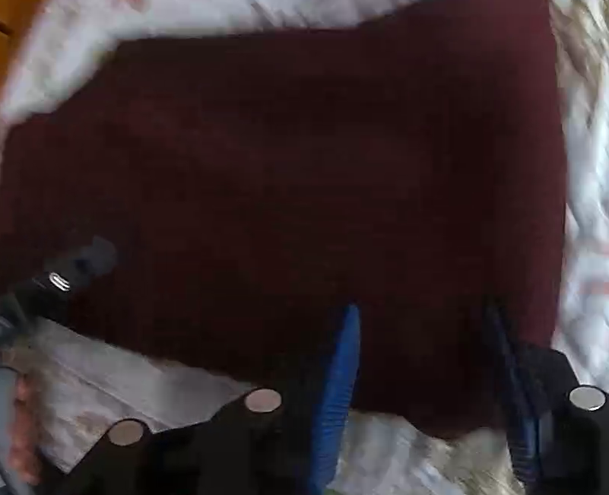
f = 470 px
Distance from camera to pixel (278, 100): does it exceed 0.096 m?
Yep.
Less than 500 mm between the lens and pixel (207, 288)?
Yep.
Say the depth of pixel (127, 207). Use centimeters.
25.6 cm, roughly.
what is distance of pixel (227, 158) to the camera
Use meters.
The camera is 0.220 m from pixel (227, 158).
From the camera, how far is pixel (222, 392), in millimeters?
The camera is 217 mm from pixel (222, 392).
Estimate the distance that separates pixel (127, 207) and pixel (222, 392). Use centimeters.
Approximately 11.6 cm.
